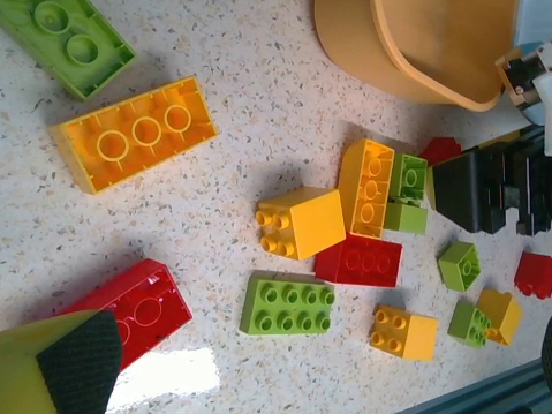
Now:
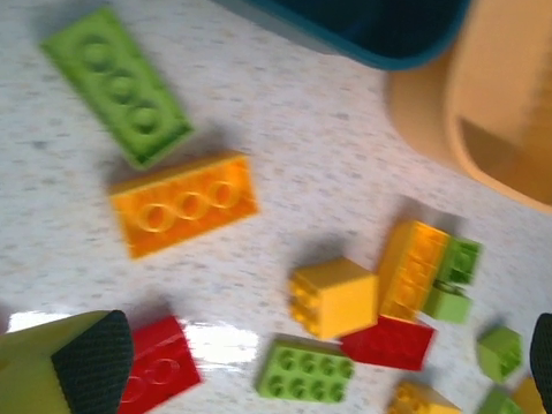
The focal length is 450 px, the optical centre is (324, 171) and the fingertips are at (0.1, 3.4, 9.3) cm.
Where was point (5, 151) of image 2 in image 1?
out of view
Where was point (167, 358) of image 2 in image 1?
[150, 296]
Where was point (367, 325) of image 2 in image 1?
[340, 240]
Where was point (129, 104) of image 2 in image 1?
[61, 32]
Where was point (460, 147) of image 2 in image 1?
[394, 49]
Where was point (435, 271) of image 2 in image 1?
[389, 187]
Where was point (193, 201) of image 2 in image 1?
[147, 126]
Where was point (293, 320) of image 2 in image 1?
[266, 252]
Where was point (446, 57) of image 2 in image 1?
out of view
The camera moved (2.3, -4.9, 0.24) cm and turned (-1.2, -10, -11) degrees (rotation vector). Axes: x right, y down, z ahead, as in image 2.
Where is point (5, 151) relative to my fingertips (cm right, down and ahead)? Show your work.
Same point in image 1: out of view, so can't triangulate
Depth ≈ 18.3 cm
Right of the camera ≈ -13.2 cm
Down from the camera ≈ -0.8 cm
Offset = (right, down, depth) - fingertips = (-13.2, -0.8, 18.3) - (0.1, 3.4, 9.3) = (-13.3, -4.2, 9.0) cm
Between the fingers? no
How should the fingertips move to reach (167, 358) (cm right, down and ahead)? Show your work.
Same point in image 1: (150, 296)
Lens distortion: small
With the camera's turn undone = (150, 296) rotated by (1.2, 10, 11) degrees = (217, 253)
Shift in y = 253 - 358 = -105 px
Pixels from centre = 253 - 171 = 82 px
Depth = (focal length · move down - pixels from centre · move ahead) / shift = (450 · (-4.9) - 82 · 0.24) / (-105) = (-2205 - 19.68) / (-105) = -2224.68 / (-105) = 21.2 cm
Right of the camera = (x - centre x) · depth / focal length = (167 - 324) · 21.2 / 450 = -7.4 cm
Down from the camera = (y - centre y) · depth / focal length = (358 - 171) · 21.2 / 450 = 8.8 cm
Offset = (right, down, depth) - fingertips = (-7.4, 8.8, 21.2) - (0.1, 3.4, 9.3) = (-7.5, 5.4, 11.9) cm
Between the fingers? no
